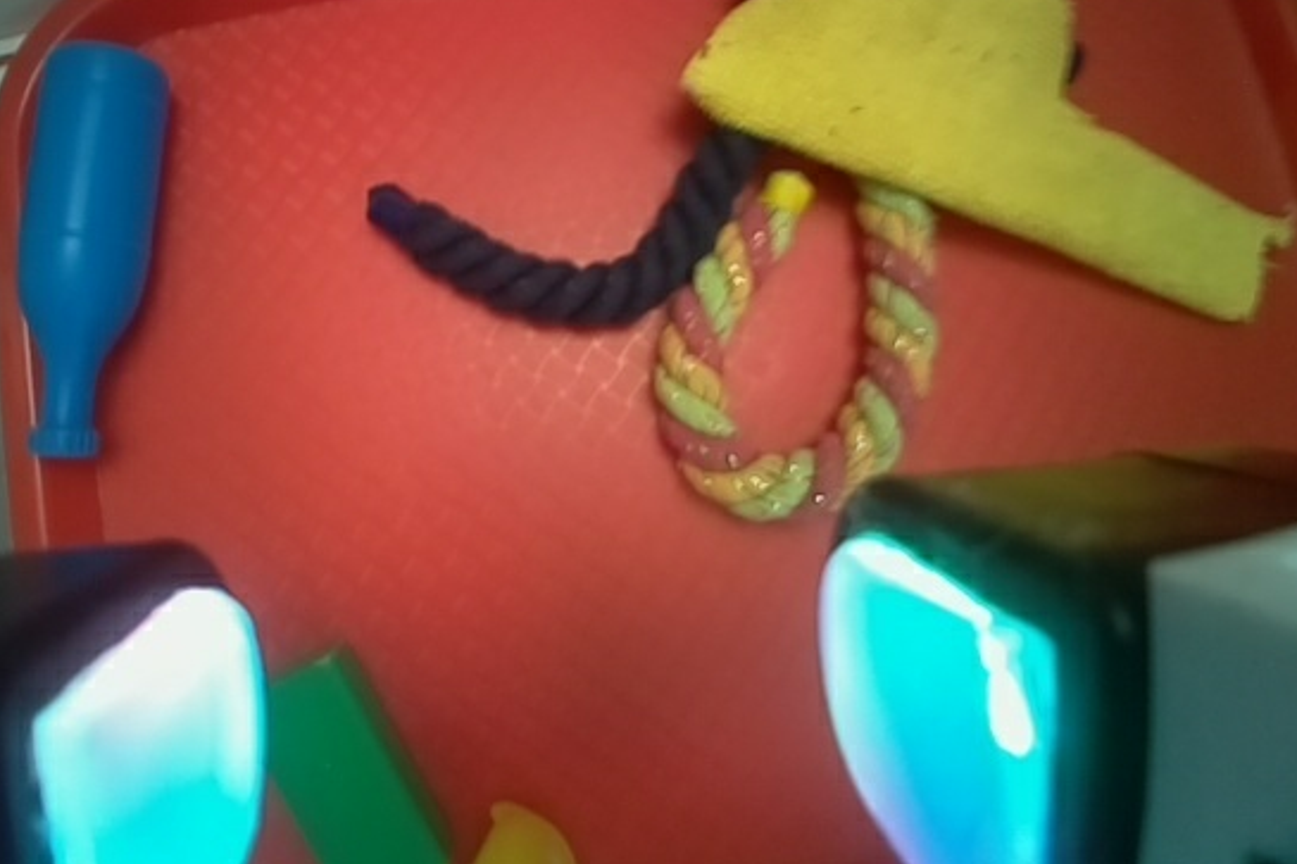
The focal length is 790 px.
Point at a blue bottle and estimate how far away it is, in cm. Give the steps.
Pixel: (101, 115)
Edge pixels: (59, 456), (108, 47)
Apparent size = sqrt((108 - 59)**2 + (456 - 47)**2) = 412 px
Actual size ~ 11.2 cm
Depth = focal length * actual size / apparent size = 790 * 11.2 / 412 = 21.5 cm
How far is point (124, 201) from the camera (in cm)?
20.9
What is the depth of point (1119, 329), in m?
0.22
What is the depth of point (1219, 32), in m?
0.23
